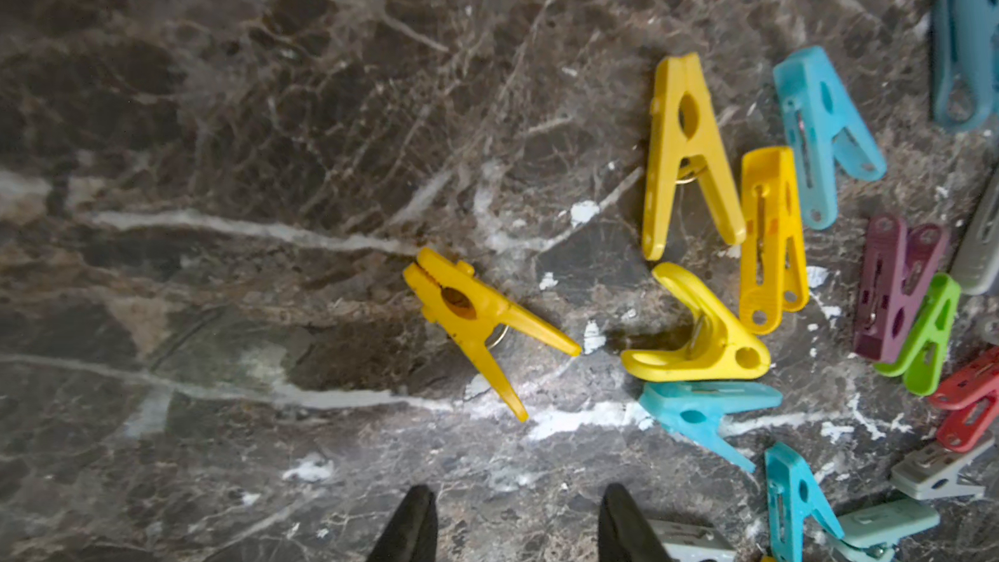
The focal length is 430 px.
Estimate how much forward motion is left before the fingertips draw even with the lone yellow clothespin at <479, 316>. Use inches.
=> The lone yellow clothespin at <479, 316>: 1.4 in.
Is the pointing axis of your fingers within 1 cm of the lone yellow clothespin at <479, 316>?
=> No
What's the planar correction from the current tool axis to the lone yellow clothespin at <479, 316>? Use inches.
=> Go 0.4 in left and 1.0 in up.
